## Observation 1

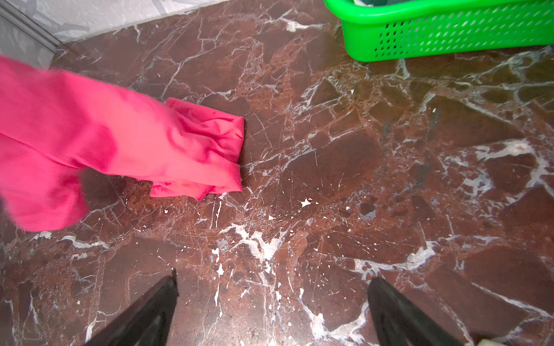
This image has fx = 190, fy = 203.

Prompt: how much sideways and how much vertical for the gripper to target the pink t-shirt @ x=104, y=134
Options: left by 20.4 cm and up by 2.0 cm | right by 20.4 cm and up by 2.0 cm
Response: left by 20.4 cm and up by 2.0 cm

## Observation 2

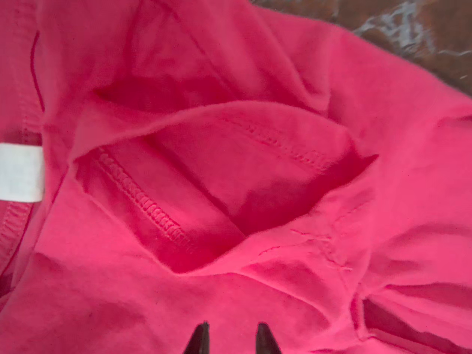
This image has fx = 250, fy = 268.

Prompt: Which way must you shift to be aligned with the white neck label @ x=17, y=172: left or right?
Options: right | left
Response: left

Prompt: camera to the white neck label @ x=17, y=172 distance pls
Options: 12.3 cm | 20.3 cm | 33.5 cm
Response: 12.3 cm

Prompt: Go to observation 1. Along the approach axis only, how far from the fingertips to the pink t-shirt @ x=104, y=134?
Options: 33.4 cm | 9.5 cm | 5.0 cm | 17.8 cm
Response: 17.8 cm

